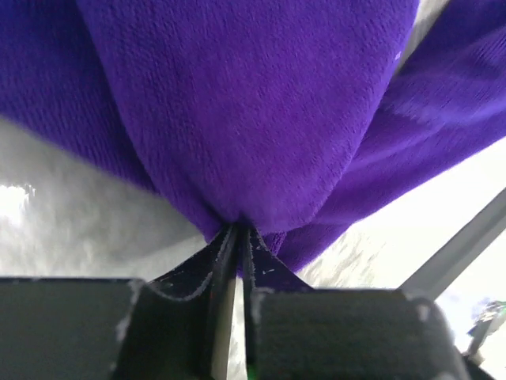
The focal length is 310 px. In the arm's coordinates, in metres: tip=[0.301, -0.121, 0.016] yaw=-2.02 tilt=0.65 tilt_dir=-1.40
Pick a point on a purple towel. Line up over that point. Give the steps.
Purple towel: at (234, 108)
Going straight down, the gripper lands at: (231, 220)
Offset right in the image: about 0.000 m
Offset up in the image: about 0.057 m
Image right, in the arm's axes = (cos(yaw), sin(yaw)) = (cos(-2.02), sin(-2.02)) = (-0.434, -0.901)
Image up, in the arm's axes = (-sin(yaw), cos(yaw)) = (0.901, -0.434)
Move = offset right * image right + offset up * image up = 0.000 * (-0.434, -0.901) + 0.057 * (0.901, -0.434) = (0.051, -0.025) m
Target = tip + move = (0.301, -0.121) + (0.051, -0.025) = (0.352, -0.146) m
Distance to move = sqrt(0.051^2 + (-0.025)^2) = 0.057 m
Lined up before the move (within 0.02 m)? 0.057 >= 0.02, so no
